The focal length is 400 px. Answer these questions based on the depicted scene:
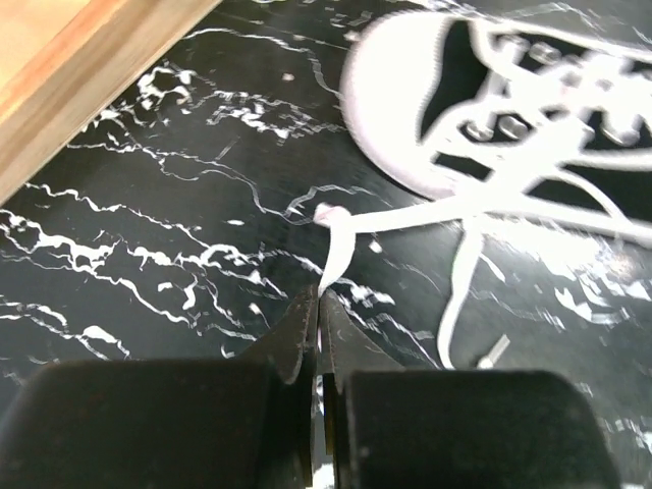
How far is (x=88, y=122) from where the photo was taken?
284 millimetres

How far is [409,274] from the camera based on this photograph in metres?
0.250

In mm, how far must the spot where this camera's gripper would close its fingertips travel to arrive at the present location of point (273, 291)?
121

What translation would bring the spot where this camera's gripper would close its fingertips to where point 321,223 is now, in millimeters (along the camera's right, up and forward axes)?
(-2, 35, 110)

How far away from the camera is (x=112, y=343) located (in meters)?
0.285

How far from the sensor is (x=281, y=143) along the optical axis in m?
0.262

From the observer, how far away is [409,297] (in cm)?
25.0

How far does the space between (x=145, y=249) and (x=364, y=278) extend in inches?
6.12

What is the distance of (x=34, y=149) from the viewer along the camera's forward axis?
273 mm

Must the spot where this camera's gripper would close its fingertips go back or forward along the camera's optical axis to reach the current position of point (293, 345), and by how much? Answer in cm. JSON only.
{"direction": "back", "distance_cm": 5.9}

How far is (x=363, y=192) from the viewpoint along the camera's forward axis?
25.4 cm

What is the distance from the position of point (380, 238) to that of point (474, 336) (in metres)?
0.083

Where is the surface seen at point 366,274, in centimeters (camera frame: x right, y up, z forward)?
(2.5, -1.7, 25.4)

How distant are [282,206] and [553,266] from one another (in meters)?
0.171

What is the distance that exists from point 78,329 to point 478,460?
32.6 centimetres

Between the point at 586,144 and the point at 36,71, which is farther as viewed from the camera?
the point at 36,71

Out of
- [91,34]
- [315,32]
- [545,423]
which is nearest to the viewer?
[545,423]

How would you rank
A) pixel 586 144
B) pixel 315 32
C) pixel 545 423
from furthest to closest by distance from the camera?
pixel 315 32
pixel 586 144
pixel 545 423

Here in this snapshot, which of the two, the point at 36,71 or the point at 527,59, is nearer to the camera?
the point at 527,59

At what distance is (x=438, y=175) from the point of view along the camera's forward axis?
0.701 feet

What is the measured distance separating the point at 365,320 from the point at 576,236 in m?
0.136

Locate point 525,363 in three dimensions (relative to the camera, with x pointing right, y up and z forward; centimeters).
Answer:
(12.0, -7.0, 23.9)

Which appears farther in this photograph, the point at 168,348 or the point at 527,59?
the point at 168,348

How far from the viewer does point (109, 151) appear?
284mm

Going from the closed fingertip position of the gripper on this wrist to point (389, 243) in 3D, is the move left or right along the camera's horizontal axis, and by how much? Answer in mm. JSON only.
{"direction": "right", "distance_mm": 41}

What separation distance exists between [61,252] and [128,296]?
6.4 cm

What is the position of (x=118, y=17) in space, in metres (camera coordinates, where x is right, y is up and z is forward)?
(-0.122, 0.135, 0.229)
